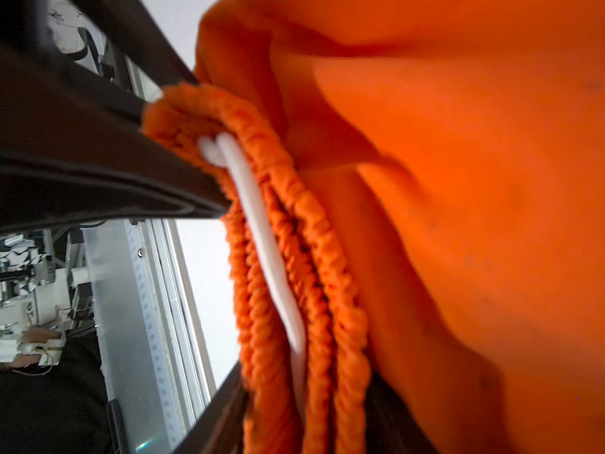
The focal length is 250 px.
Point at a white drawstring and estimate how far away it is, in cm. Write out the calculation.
Position in the image: (222, 153)
Edges: (217, 136), (305, 367)
Apparent span = sqrt((305 - 217)^2 + (367 - 136)^2) = 247 px
True span: about 6.8 cm
Depth = focal length * true span / apparent span = 250 * 6.8 / 247 = 6.9 cm
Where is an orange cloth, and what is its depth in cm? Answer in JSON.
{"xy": [464, 122], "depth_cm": 5.9}
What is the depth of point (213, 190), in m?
0.077
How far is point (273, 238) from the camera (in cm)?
7.3
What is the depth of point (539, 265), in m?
0.057
